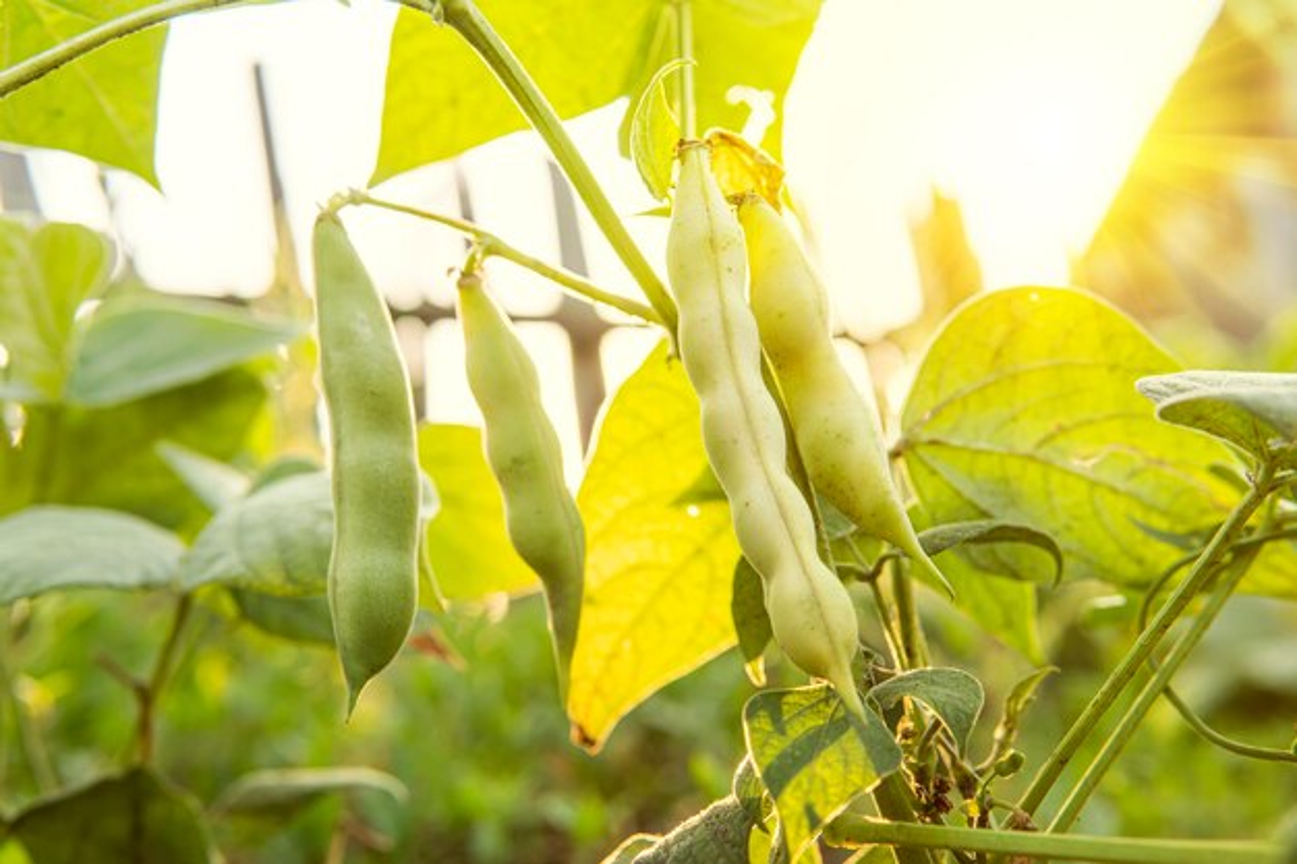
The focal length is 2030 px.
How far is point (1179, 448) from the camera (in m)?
0.467
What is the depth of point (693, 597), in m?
0.476
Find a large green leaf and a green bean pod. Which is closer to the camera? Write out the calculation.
Large green leaf: pixel (647, 552), depth ≈ 47.2 cm
Green bean pod: pixel (751, 429), depth ≈ 36.6 cm
Comparison: 36.6 < 47.2
Closer to the camera: green bean pod
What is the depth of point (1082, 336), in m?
0.464
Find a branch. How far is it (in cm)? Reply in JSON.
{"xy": [1144, 645], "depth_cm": 37.7}
